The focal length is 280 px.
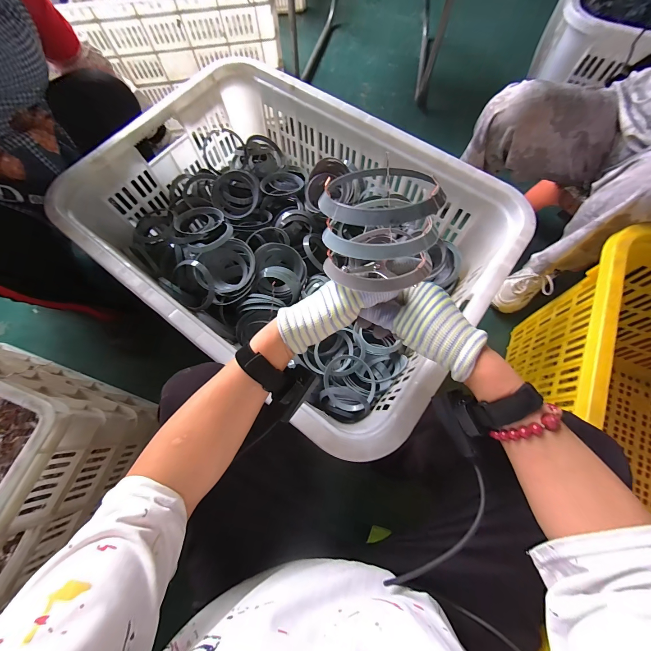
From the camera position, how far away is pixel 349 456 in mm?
388

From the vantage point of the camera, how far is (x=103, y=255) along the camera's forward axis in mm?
503

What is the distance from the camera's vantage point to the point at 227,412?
0.299m

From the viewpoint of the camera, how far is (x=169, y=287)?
649mm

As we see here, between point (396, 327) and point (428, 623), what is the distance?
26.6 centimetres

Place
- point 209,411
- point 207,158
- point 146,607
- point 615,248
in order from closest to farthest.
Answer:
point 146,607 < point 209,411 < point 615,248 < point 207,158

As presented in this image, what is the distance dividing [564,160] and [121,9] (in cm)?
119.8

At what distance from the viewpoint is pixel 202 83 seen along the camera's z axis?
646mm

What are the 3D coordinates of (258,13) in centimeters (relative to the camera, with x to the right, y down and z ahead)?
(-19.3, -89.4, 80.4)

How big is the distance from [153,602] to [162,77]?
1.289 m

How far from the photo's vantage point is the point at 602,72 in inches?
29.45

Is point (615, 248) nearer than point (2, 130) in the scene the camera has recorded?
Yes

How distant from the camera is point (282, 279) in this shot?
681 millimetres

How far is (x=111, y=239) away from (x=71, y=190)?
12.8 cm

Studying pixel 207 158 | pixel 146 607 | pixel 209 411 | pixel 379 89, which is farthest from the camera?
pixel 379 89

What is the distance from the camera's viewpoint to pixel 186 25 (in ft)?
2.604

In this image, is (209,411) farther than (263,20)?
No

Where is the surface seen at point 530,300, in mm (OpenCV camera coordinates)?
(593, -71, 811)

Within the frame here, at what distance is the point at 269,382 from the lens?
321 millimetres

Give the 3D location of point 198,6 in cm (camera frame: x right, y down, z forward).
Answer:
(-34.4, -86.4, 76.0)

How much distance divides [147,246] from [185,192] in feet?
0.580

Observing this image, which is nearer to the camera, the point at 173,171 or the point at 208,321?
the point at 208,321

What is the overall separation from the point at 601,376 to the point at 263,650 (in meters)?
0.517
